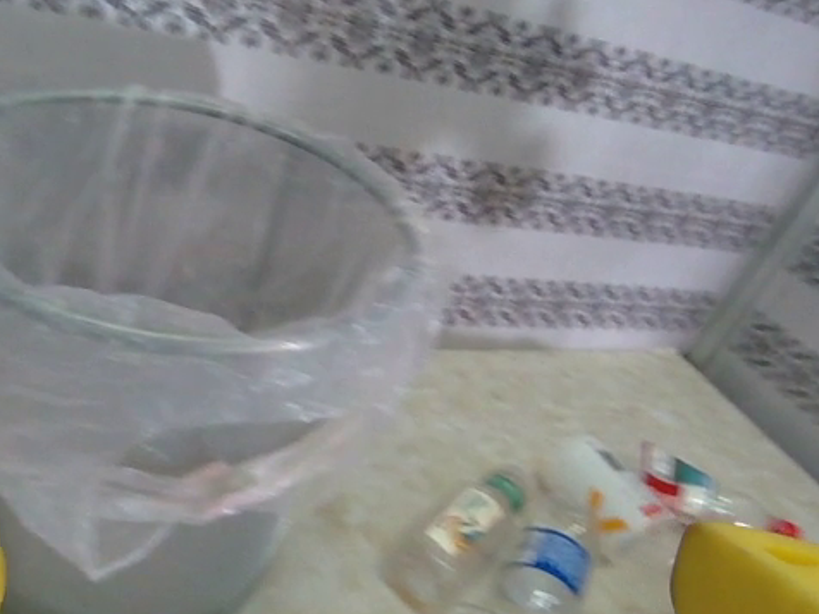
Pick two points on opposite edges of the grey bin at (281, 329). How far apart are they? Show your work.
True size ~ 34.2 cm
Opposite edges: (131, 94), (237, 606)
Apparent size = sqrt((237 - 131)**2 + (606 - 94)**2) = 523 px
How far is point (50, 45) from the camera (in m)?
0.488
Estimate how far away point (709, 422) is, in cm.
84.0
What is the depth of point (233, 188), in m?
0.479
